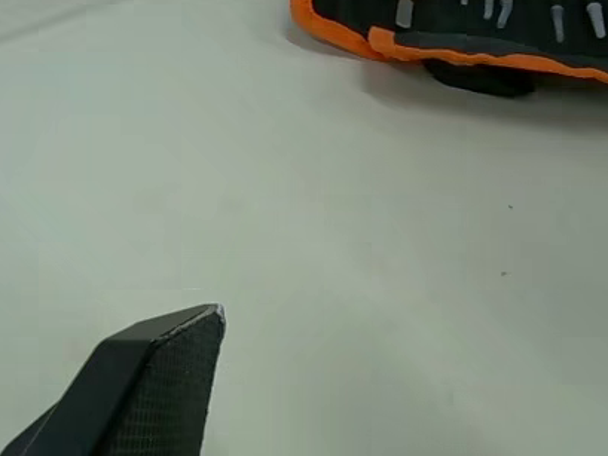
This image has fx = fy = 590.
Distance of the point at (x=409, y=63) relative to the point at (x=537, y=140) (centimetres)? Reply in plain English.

Between the point at (x=537, y=140) and the point at (x=409, y=63), the distance is 6.8 cm.

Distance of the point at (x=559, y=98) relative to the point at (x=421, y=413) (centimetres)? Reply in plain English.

Between the point at (x=421, y=413) and the point at (x=559, y=98), the distance is 15.7 cm.

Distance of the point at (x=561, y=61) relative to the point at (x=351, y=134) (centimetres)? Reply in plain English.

Between the point at (x=351, y=134) and the point at (x=561, y=61), the distance is 8.4 cm.

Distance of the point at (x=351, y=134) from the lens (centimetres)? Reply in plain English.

Looking through the camera, the point at (x=351, y=134) is about 23.5 cm away.

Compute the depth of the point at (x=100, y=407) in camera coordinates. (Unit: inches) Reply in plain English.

The depth of the point at (x=100, y=407) is 2.6 in.

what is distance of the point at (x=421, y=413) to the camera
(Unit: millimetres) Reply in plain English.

The point at (x=421, y=413) has a depth from the camera of 156 mm.

